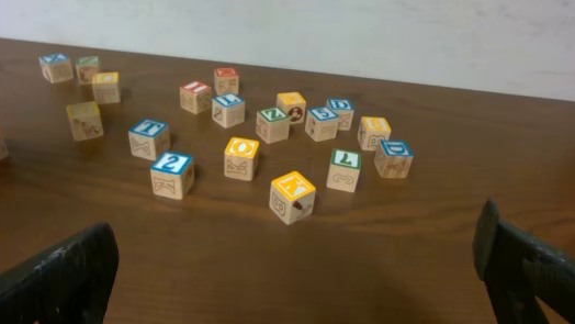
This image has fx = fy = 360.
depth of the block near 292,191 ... 31 centimeters
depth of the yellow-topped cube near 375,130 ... 42 centimeters
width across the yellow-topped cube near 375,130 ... 4 centimeters
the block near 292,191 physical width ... 5 centimeters
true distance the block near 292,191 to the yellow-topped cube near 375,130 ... 16 centimeters
